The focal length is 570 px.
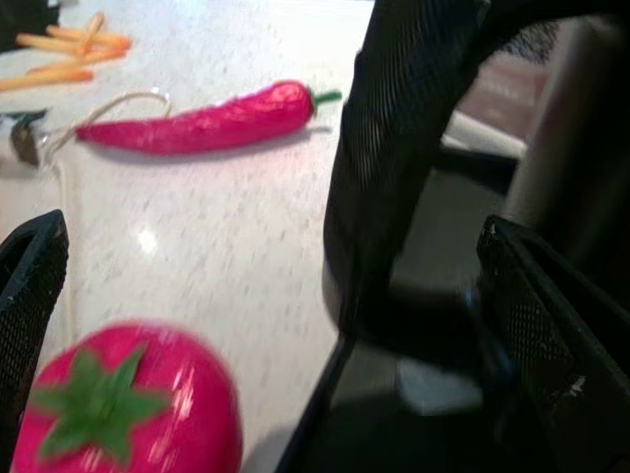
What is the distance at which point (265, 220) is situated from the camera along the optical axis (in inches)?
12.66

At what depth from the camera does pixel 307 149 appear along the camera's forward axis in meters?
0.363

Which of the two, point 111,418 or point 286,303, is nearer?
point 111,418

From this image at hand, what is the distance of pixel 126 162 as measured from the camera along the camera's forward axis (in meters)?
0.365

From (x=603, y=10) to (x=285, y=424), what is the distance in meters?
0.180

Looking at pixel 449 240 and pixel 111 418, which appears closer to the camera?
pixel 111 418

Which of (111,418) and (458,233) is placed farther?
(458,233)

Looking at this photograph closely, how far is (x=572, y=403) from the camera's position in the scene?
9.8 cm

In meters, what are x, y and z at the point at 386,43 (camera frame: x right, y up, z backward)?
(0.014, 0.041, -0.126)

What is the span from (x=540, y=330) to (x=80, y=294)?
9.60 inches

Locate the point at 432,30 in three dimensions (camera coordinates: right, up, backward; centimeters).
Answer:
(2.2, 4.0, -11.6)

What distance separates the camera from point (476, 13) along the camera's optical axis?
114 millimetres

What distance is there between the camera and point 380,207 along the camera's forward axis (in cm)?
14.4

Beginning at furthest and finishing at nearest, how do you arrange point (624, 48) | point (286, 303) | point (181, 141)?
point (181, 141)
point (286, 303)
point (624, 48)

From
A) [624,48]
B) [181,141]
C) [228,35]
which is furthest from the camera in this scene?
[228,35]

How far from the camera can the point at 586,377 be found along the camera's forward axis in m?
0.095

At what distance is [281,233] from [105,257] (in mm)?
100

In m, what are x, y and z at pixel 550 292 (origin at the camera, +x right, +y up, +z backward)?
(0.040, -0.010, -0.106)

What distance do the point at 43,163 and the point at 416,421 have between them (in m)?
0.289

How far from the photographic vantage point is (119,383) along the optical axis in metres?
0.176

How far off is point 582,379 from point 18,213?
331 millimetres

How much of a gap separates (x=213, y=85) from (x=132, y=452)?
331mm

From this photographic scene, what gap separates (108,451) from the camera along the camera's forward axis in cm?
16.1
